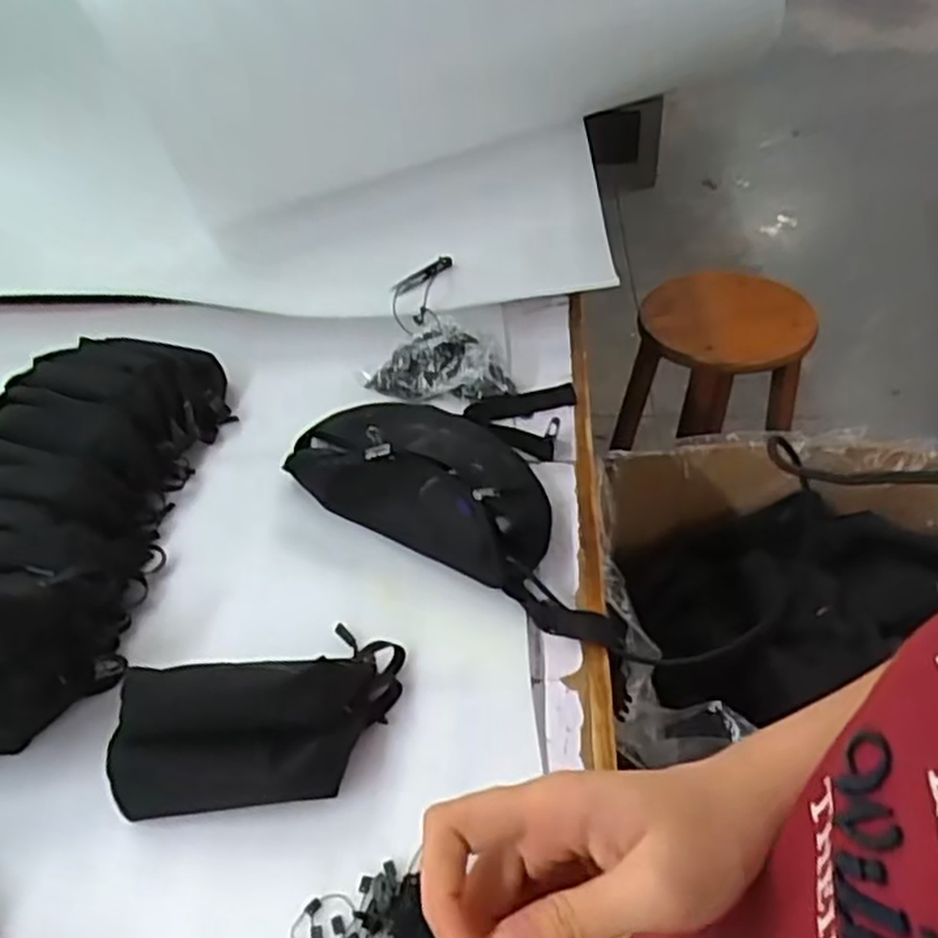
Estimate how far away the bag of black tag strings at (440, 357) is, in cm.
88.8
